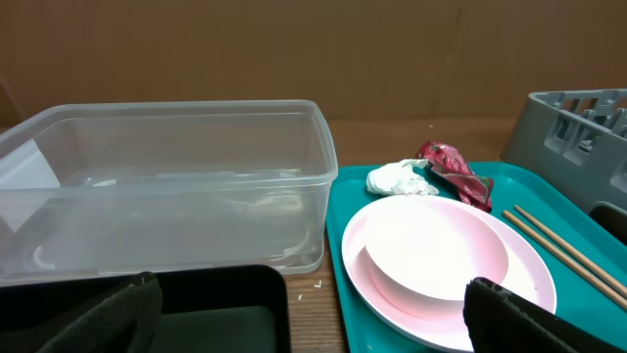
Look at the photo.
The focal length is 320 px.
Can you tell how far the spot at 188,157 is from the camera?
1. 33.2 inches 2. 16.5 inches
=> 2. 16.5 inches
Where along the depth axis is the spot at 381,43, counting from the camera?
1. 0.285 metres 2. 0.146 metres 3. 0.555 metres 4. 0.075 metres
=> 3. 0.555 metres
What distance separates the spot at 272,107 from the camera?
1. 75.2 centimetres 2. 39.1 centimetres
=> 2. 39.1 centimetres
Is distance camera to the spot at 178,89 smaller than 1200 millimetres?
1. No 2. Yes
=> 2. Yes
